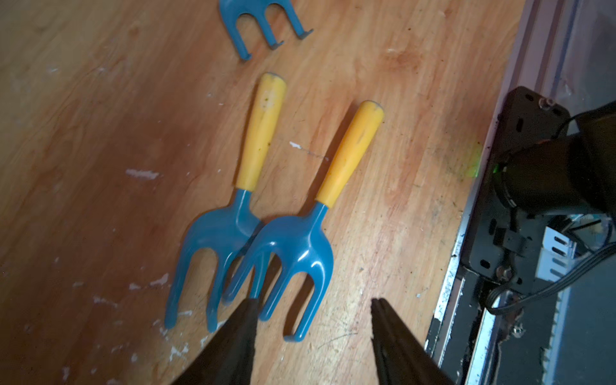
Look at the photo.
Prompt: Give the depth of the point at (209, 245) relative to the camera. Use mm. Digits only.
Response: 183

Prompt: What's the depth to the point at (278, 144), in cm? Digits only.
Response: 21.1

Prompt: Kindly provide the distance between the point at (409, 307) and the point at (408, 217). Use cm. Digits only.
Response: 7.8

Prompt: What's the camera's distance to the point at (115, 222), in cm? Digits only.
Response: 18.6

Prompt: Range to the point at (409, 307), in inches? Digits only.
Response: 7.9

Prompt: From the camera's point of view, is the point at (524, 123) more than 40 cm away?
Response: No

